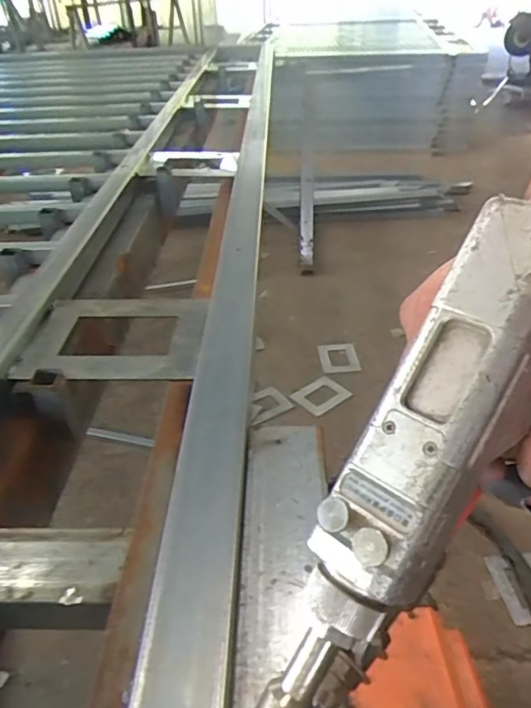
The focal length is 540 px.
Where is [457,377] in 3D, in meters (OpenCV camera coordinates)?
(0.062, 0.008, 0.173)

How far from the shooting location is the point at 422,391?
178 mm

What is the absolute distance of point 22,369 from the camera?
17.09 inches

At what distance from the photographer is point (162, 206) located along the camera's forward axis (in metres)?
0.80

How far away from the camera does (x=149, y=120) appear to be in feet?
3.71

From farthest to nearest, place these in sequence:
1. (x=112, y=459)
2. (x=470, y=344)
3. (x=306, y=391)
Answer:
(x=306, y=391), (x=112, y=459), (x=470, y=344)

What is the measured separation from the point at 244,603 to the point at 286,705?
90 millimetres

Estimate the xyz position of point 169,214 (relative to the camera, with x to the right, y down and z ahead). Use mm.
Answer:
(-146, -212, 818)

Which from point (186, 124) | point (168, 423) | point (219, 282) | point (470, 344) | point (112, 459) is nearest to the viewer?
point (470, 344)

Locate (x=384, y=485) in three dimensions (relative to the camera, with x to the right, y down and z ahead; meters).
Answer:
(0.038, 0.042, 0.172)

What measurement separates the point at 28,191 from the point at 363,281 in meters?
1.41

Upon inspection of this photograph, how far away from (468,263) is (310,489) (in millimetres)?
184

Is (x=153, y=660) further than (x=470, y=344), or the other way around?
(x=153, y=660)

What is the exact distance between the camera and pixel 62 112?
1.22 meters

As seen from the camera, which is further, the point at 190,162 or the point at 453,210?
the point at 453,210

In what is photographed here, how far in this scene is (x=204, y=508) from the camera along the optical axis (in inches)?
11.76

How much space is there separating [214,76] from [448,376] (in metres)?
1.69

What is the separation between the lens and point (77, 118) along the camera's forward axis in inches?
47.19

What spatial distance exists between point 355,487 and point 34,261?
1.788 feet

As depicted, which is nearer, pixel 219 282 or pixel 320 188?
pixel 219 282

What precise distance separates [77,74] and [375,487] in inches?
80.96

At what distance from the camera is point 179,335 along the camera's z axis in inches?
18.42

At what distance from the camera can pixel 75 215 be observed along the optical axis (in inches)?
27.42
